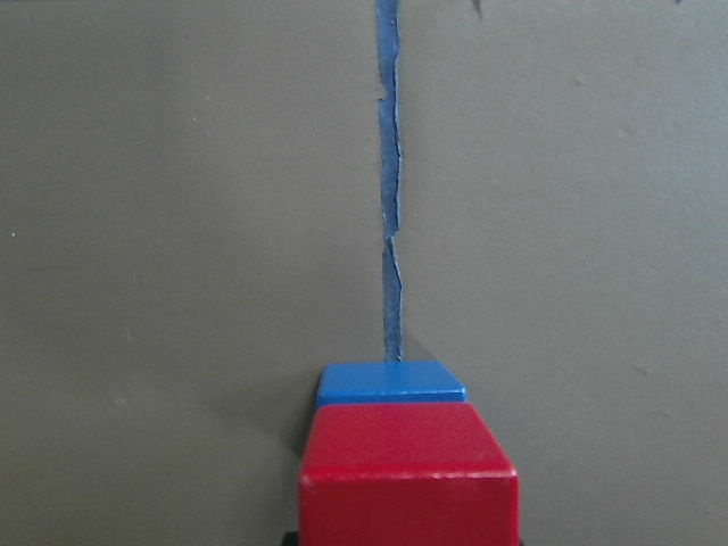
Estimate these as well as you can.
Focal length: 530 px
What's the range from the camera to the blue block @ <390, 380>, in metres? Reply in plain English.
The distance from the camera to the blue block @ <390, 380> is 0.189 metres.
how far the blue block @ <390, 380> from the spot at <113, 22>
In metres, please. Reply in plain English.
As the crow flies, the blue block @ <390, 380> to the spot at <113, 22> is 0.181 metres.
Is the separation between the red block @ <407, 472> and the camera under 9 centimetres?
no
